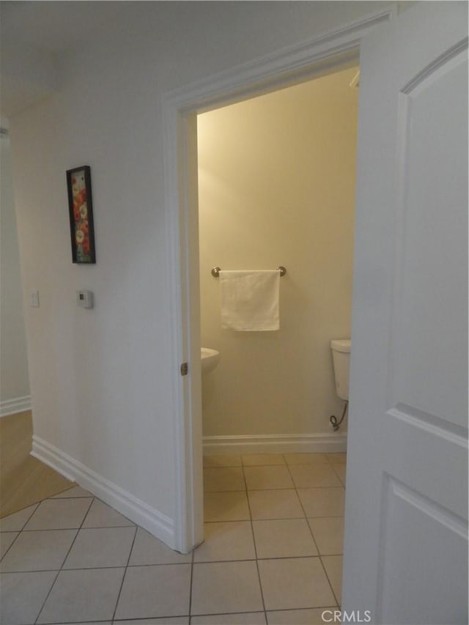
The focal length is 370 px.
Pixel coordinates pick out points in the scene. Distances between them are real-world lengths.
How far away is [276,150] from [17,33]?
4.71 ft

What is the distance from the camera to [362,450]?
1050 mm

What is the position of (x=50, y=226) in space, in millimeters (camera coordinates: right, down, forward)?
(-1078, -506, 2156)

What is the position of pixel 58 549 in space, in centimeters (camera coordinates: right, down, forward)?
(-81, 109, 170)

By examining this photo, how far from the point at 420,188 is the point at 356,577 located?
43.8 inches

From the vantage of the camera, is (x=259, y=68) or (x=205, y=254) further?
(x=205, y=254)

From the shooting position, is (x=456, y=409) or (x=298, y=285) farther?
(x=298, y=285)

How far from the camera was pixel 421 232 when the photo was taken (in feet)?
2.81

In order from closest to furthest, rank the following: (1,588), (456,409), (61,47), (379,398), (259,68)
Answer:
1. (456,409)
2. (379,398)
3. (259,68)
4. (1,588)
5. (61,47)

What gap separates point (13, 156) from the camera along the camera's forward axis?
7.70 ft

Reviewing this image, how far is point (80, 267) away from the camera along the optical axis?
1994mm

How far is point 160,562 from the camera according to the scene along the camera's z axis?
161cm

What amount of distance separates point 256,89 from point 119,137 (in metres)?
0.71

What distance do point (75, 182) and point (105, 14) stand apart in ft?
2.41

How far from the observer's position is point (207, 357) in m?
2.11

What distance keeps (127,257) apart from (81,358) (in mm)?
726

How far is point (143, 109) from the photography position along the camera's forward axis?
61.0 inches

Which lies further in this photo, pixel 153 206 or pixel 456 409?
pixel 153 206

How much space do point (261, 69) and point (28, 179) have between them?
1716 mm

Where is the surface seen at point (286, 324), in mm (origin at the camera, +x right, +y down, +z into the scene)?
(344, 78, 2455)

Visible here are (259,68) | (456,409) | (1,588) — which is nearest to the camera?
(456,409)

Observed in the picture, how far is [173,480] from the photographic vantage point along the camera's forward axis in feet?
5.48

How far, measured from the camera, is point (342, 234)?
7.84 feet
